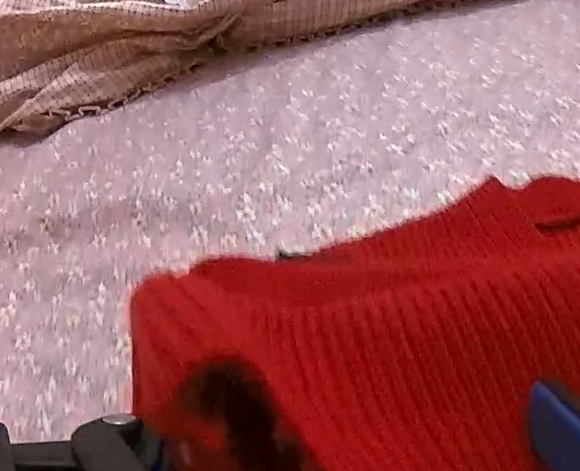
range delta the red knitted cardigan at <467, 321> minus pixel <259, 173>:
-24 cm.
